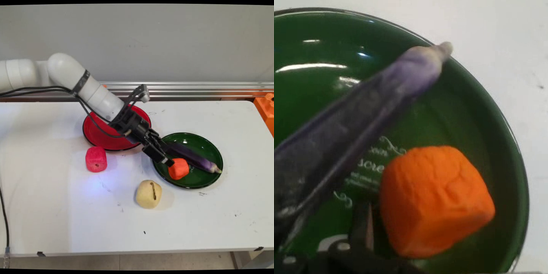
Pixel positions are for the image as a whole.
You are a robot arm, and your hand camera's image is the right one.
How wide does the hand have to open to take the orange block at [435, 200]?
A: 9.2 cm B: 6.3 cm
B: 6.3 cm
Tell me how far into the scene the orange block at [435, 200] sits, measured from the camera.
A: 22.0 cm B: 11.7 cm C: 41.5 cm D: 6.2 cm
A: 22.0 cm
